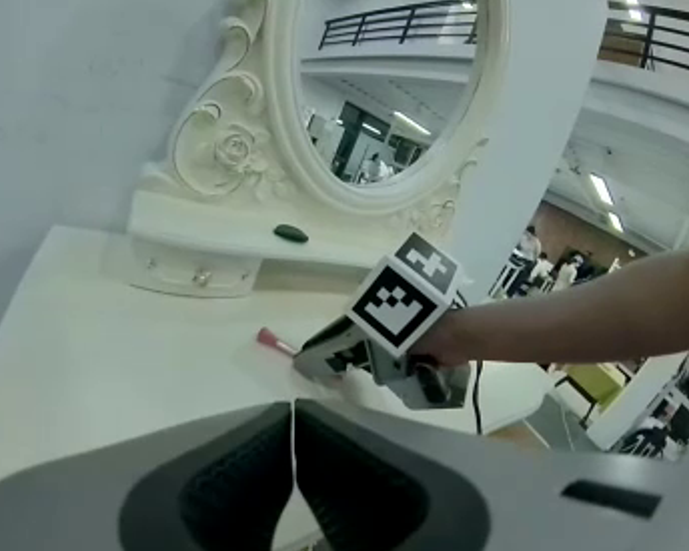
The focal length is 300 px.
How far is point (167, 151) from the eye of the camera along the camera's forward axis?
0.355m

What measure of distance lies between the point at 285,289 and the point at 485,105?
2.004 feet

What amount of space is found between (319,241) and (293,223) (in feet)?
0.203

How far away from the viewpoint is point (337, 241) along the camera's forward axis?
541 mm

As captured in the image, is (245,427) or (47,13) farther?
(47,13)

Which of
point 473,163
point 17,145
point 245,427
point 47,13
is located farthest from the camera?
point 473,163

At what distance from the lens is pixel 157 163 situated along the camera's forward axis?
1.206 feet

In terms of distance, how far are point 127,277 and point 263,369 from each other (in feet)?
0.678

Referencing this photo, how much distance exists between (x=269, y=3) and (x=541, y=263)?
18.803 feet

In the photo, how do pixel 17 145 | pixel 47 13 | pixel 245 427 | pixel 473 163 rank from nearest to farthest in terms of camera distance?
pixel 245 427 < pixel 47 13 < pixel 17 145 < pixel 473 163

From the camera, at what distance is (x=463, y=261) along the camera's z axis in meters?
0.953

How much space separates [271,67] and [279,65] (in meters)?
0.012

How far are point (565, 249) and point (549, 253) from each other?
0.914ft

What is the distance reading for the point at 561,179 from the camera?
435.9cm

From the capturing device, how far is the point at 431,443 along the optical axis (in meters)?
0.079

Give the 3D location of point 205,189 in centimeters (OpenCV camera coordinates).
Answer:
(-20.6, -12.9, 40.8)

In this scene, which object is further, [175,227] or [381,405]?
[381,405]

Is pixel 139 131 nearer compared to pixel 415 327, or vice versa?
pixel 415 327

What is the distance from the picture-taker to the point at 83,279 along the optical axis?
288 mm

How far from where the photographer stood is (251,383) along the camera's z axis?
0.302 metres

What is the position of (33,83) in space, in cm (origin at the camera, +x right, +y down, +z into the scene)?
(-41.7, -26.4, 23.1)

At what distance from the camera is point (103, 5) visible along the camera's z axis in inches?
9.14

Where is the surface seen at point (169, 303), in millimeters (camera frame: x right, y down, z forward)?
(-217, 38, 338)
